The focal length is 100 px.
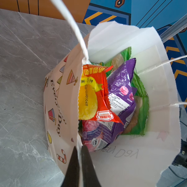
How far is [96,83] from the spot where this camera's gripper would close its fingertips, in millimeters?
80

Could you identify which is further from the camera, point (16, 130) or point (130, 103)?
point (16, 130)

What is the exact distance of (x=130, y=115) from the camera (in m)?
0.212

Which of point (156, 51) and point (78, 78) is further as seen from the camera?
point (156, 51)

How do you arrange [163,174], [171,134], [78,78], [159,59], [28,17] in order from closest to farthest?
[78,78]
[171,134]
[159,59]
[28,17]
[163,174]

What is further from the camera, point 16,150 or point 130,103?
point 16,150

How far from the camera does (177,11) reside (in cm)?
62.3

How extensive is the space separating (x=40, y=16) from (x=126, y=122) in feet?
1.600

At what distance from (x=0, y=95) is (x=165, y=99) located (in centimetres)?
39.9

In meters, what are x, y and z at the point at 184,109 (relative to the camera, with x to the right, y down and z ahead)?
(0.520, 0.086, 0.677)

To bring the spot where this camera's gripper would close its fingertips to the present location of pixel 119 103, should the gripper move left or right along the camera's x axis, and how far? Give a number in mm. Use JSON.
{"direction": "right", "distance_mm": 55}

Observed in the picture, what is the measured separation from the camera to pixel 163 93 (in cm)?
19.8

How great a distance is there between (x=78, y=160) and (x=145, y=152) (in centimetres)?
12.2

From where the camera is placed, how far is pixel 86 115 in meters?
0.143

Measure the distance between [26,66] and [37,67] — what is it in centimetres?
3.3

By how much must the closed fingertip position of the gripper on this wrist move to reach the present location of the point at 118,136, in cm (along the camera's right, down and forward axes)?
(6.0, 3.0, 12.2)

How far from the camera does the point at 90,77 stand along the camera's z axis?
0.465 feet

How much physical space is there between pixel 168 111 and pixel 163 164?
8.1cm

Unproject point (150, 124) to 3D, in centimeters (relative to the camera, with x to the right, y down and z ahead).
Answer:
(9.6, 5.0, 19.4)

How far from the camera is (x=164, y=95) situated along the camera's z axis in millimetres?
197

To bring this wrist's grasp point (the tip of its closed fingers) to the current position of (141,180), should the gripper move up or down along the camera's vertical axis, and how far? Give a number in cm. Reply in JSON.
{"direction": "down", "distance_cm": 3.7}

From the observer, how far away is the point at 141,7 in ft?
1.749

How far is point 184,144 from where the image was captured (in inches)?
11.36

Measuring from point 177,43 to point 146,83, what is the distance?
0.712 meters

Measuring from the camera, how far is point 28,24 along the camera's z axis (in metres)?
0.371

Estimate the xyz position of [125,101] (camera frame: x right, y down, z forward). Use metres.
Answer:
(0.053, 0.013, 0.187)

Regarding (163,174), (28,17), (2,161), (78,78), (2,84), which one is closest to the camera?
(78,78)
